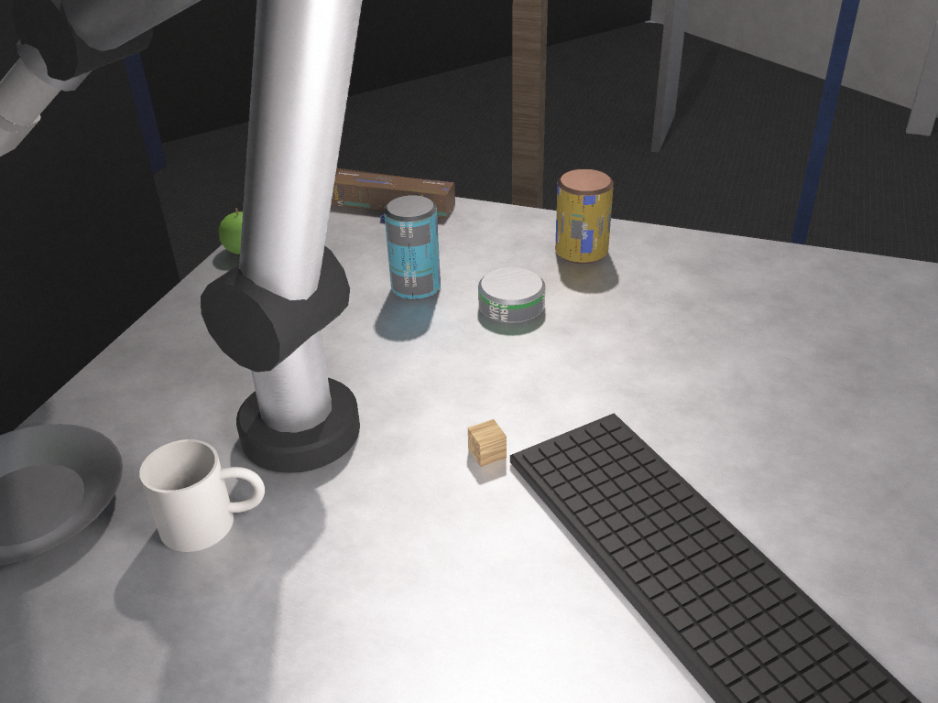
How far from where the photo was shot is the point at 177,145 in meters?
3.94

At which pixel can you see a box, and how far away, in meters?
[388,189], 1.350 meters

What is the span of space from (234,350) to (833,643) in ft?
1.91

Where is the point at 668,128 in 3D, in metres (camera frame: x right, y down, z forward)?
(0.866, -0.969, 3.909)

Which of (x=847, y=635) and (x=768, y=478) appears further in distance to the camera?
(x=768, y=478)

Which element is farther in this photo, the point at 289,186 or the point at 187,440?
the point at 187,440

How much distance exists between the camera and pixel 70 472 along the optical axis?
92.3 cm

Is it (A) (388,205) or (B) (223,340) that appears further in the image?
(A) (388,205)

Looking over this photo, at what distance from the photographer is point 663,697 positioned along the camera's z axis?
0.71 metres

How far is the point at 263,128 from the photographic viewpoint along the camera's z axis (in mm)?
698

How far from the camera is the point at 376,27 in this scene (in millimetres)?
4266

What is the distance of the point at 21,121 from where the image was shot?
1.03m

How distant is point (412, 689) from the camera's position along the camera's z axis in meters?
0.72

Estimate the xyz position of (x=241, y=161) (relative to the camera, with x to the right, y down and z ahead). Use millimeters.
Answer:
(-959, -801, 3790)

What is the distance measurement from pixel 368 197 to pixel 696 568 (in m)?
0.80

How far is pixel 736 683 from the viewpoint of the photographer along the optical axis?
0.70 m

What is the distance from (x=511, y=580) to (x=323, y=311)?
30.4 cm

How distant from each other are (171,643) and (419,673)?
213 mm
